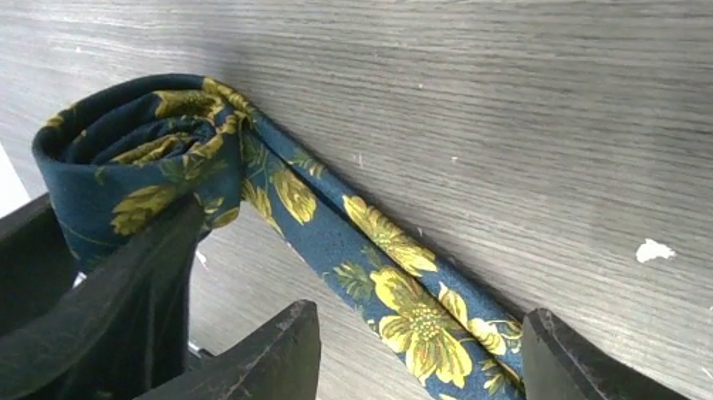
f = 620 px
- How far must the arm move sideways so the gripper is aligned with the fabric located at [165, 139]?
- left: 9.4 cm
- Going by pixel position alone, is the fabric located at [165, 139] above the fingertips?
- yes
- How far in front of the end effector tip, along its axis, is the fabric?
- ~9.2 cm
